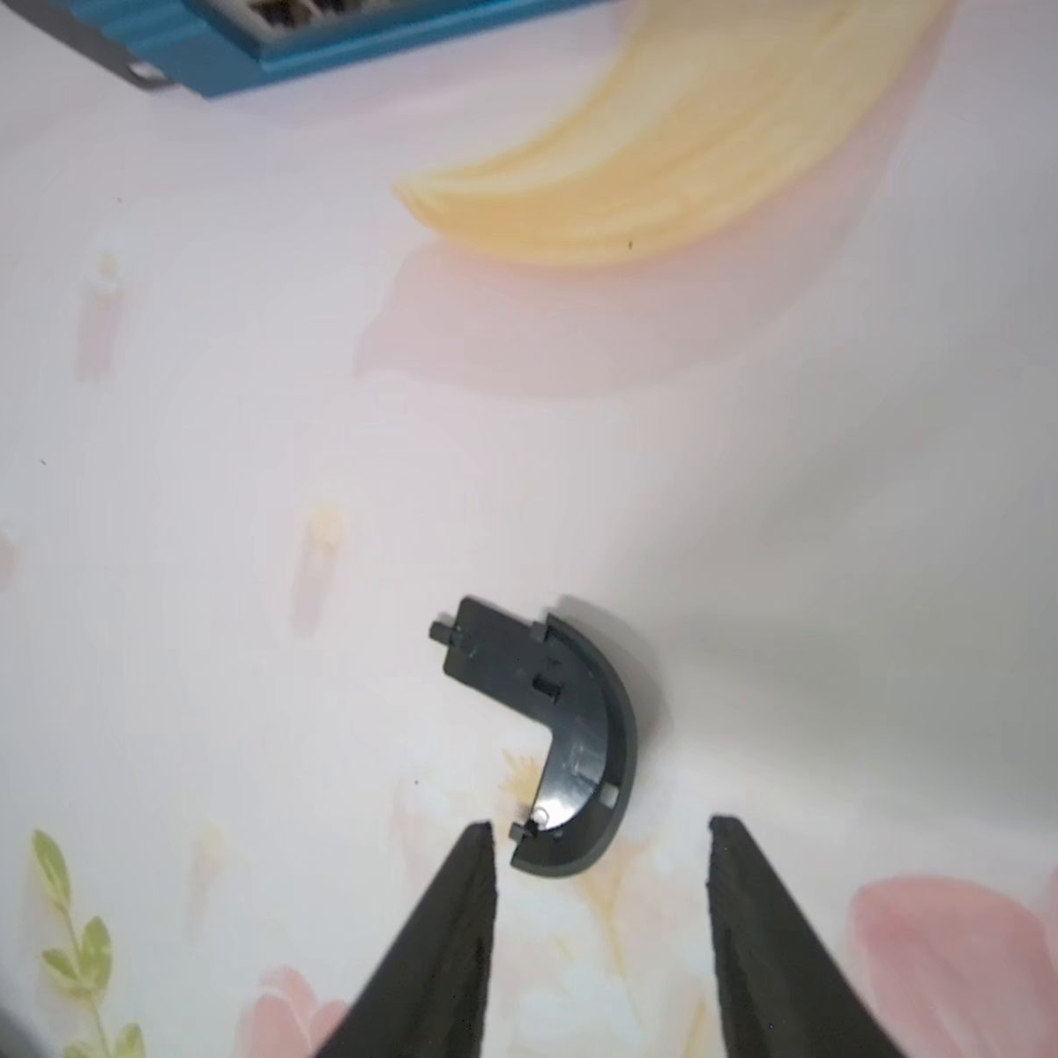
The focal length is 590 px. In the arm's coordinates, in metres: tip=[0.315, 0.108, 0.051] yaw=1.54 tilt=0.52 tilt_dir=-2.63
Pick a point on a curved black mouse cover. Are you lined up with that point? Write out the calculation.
Curved black mouse cover: pixel (555, 725)
Where the gripper would land: (653, 750)
Offset right in the image ≈ -0.023 m
Offset up in the image ≈ 0.004 m
Image right, in the arm's axes = (cos(yaw), sin(yaw)) = (cos(1.54), sin(1.54)) = (0.031, 1.000)
Image up, in the arm's axes = (-sin(yaw), cos(yaw)) = (-1.000, 0.031)
Move = offset right × image right + offset up × image up = -0.023 × (0.031, 1.000) + 0.004 × (-1.000, 0.031) = (-0.005, -0.023) m
Target = tip + move = (0.315, 0.108) + (-0.005, -0.023) = (0.310, 0.085) m
Length of the move = √((-0.005)² + (-0.023)²) = 0.024 m
Lined up (within 0.02 m)? 0.024 ≥ 0.02, so no
